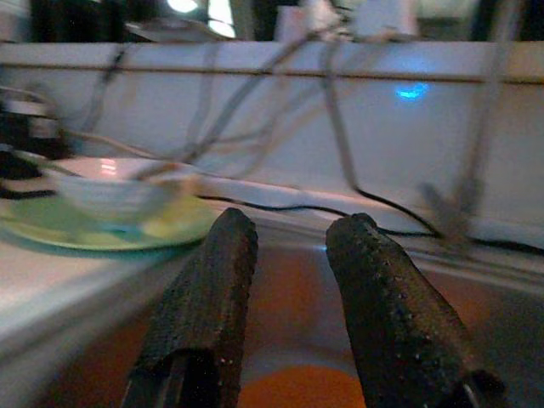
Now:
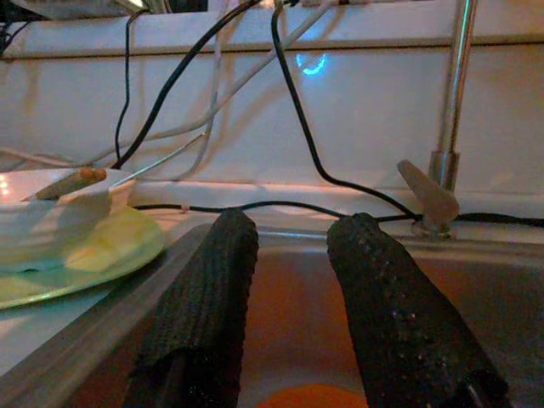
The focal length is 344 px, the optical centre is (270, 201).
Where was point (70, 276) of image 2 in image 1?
[143, 237]
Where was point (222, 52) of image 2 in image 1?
[282, 75]
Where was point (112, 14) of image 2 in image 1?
[201, 40]
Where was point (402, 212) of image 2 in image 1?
[429, 231]
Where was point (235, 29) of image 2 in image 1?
[296, 57]
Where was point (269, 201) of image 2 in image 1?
[309, 205]
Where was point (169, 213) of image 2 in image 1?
[224, 205]
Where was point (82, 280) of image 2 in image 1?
[151, 242]
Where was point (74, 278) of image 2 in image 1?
[145, 239]
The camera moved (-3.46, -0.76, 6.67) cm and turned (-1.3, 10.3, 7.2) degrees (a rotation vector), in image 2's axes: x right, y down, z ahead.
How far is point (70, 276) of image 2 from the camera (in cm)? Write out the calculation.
In image 1: (143, 237)
Lens distortion: small
With the camera's turn undone = (143, 237) rotated by (1.3, -10.3, -7.2) degrees = (73, 253)
Parallax in y = 253 - 276 = -23 px
Pixels from centre = 253 - 201 = 52 px
Depth = (focal length * move down - pixels from centre * move ahead) / parallax = (344 * (-0.76) - 52 * 6.67) / (-23) = (-261.44 - 346.84) / (-23) = -608.28 / (-23) = 26.4 cm
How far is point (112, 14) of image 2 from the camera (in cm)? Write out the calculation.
In image 1: (201, 40)
Lens distortion: small
With the camera's turn undone = (201, 40) rotated by (1.3, -10.3, -7.2) degrees = (110, 35)
Parallax in y = 35 - 14 = 21 px
Pixels from centre = 35 - 201 = -166 px
Depth = (focal length * move down - pixels from centre * move ahead) / parallax = (344 * (-0.76) - (-166) * 6.67) / 21 = (-261.44 - (-1107.22)) / 21 = 845.78 / 21 = 40.3 cm
